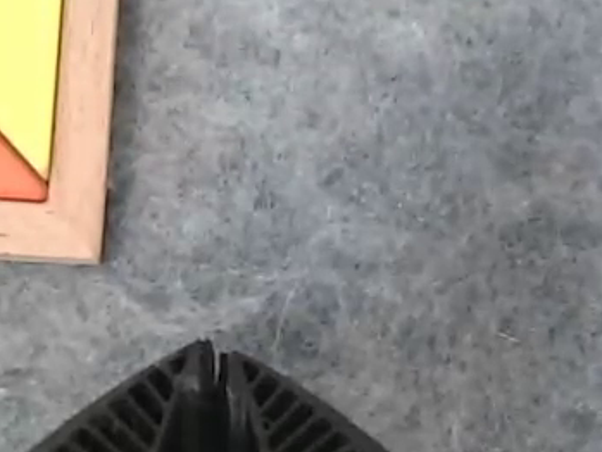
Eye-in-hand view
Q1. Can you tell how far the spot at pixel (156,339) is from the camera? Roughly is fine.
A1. 138 mm

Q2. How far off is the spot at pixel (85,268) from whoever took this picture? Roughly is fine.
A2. 137 mm

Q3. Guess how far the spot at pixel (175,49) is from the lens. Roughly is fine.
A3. 147 mm

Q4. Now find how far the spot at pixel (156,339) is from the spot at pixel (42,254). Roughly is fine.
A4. 25 mm

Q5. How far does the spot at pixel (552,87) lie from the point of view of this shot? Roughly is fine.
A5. 164 mm

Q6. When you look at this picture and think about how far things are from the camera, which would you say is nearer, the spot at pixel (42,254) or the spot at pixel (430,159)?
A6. The spot at pixel (42,254)

